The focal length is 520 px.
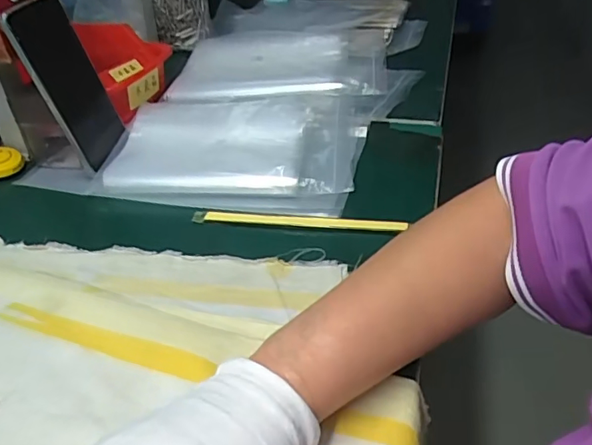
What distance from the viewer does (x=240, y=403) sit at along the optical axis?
0.255 meters

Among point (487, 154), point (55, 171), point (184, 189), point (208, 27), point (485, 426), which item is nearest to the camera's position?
point (184, 189)

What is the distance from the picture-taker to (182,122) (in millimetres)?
558

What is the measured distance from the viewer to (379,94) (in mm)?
598

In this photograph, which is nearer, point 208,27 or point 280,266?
point 280,266

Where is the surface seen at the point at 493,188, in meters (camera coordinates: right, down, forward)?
(0.125, -0.022, 0.336)

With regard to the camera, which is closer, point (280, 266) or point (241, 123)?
point (280, 266)

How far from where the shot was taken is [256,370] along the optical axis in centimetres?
27.2

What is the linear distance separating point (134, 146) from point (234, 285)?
0.698ft

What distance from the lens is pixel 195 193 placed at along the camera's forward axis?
0.485 meters

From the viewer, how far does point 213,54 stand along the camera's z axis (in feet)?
2.283

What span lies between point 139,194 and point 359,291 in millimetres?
270

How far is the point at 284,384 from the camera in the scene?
26.6 centimetres

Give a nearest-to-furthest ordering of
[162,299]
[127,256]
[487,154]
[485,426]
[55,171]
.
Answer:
[162,299]
[127,256]
[55,171]
[485,426]
[487,154]

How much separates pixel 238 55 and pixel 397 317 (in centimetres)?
48.3

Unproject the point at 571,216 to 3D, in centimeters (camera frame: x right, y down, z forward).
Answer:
(13.5, -0.3, 26.2)

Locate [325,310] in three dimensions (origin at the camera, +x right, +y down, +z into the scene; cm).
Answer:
(1.7, 4.9, 29.4)

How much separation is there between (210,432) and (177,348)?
0.365 feet

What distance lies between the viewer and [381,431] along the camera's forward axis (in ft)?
0.980

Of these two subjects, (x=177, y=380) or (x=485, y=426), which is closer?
(x=177, y=380)

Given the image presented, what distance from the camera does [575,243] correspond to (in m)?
0.264

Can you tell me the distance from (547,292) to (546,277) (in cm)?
1.2

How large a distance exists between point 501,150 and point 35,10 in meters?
2.176
